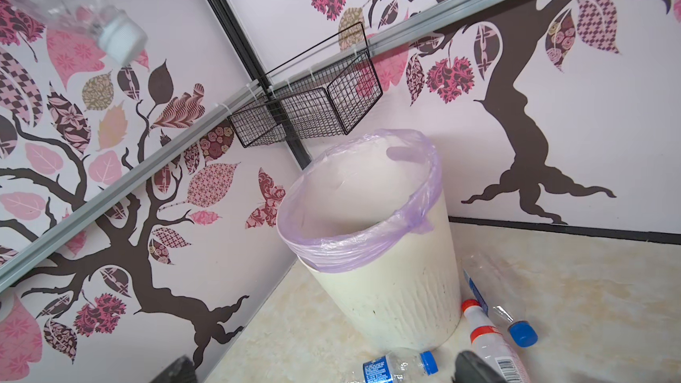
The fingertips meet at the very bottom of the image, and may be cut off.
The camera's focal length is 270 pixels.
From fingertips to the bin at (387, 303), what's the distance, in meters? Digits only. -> 0.306
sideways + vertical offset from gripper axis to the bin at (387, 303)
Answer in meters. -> right by 0.094; down by 0.188
